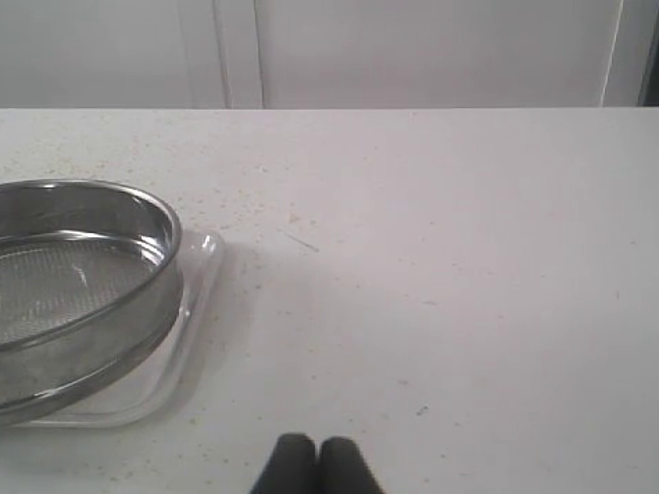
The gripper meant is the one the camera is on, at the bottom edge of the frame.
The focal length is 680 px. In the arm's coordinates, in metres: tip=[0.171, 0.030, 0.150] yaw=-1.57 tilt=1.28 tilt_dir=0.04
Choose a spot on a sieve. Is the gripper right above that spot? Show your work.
Sieve: pixel (13, 297)
Going straight down, the gripper lands: below the image
Error right in the image ≈ -0.212 m
Error up in the image ≈ 0.284 m
Image right, in the arm's axes = (cos(yaw), sin(yaw)) = (cos(-1.57), sin(-1.57)) = (0.001, -1.000)
Image up, in the arm's axes = (-sin(yaw), cos(yaw)) = (1.000, 0.001)
Move = error right × image right + error up × image up = -0.212 × (0.001, -1.000) + 0.284 × (1.000, 0.001) = (0.284, 0.212) m
New position = tip + move = (0.171, 0.030) + (0.284, 0.212) = (0.455, 0.242) m
Distance to move = √(0.284² + 0.212²) = 0.354 m
Lined up (within 0.02 m)? 0.354 ≥ 0.02, so no
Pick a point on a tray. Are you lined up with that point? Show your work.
Tray: pixel (193, 297)
Going straight down, the gripper lands: below the image
Error right in the image ≈ -0.092 m
Error up in the image ≈ 0.273 m
Image right, in the arm's axes = (cos(yaw), sin(yaw)) = (cos(-1.57), sin(-1.57)) = (0.001, -1.000)
Image up, in the arm's axes = (-sin(yaw), cos(yaw)) = (1.000, 0.001)
Move = error right × image right + error up × image up = -0.092 × (0.001, -1.000) + 0.273 × (1.000, 0.001) = (0.273, 0.092) m
New position = tip + move = (0.171, 0.030) + (0.273, 0.092) = (0.444, 0.122) m
Distance to move = √(0.273² + 0.092²) = 0.288 m
Lined up (within 0.02 m)? 0.288 ≥ 0.02, so no
